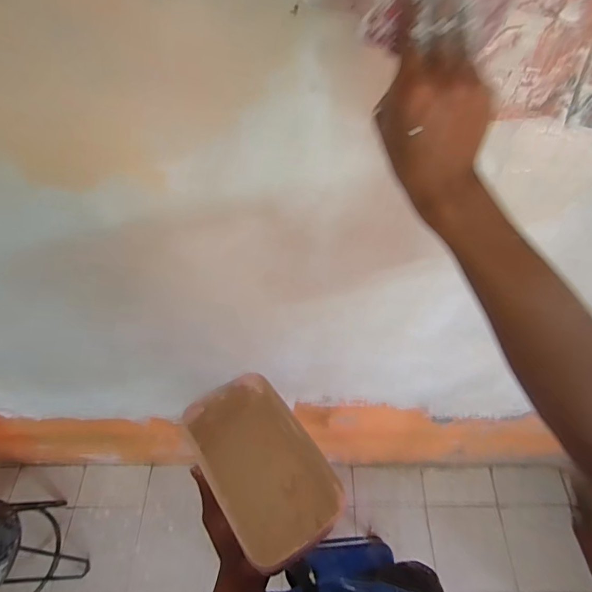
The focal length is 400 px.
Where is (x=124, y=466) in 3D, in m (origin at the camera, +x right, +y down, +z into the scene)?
(-0.753, 0.747, 1.818)

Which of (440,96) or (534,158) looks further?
(534,158)

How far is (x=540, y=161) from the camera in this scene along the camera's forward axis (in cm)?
44.4

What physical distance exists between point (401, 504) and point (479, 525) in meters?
0.306

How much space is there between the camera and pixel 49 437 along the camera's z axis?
68.42 inches

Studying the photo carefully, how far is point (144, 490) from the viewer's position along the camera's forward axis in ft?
5.814

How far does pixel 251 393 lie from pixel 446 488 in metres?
1.591

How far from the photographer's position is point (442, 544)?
5.382 ft

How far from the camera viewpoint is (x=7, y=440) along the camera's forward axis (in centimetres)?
169.9

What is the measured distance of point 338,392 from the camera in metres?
1.119

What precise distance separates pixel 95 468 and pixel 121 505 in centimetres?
20.2

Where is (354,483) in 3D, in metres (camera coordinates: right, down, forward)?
(0.255, 0.814, 1.774)

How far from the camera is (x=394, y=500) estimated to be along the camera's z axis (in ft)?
5.752

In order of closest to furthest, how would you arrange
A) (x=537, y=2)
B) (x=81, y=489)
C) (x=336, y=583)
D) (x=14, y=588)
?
(x=537, y=2) → (x=336, y=583) → (x=14, y=588) → (x=81, y=489)

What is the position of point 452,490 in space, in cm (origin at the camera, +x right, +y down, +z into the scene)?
(67.2, 83.0, 173.8)

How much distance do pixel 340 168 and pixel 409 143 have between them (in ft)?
0.613

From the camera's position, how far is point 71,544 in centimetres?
168.4

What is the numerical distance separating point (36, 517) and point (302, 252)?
1642mm

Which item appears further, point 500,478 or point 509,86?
point 500,478

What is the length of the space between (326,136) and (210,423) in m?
0.350

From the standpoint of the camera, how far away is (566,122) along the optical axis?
40.7 cm

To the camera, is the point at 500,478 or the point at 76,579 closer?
the point at 76,579

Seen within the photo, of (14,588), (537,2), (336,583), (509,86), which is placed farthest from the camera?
(14,588)
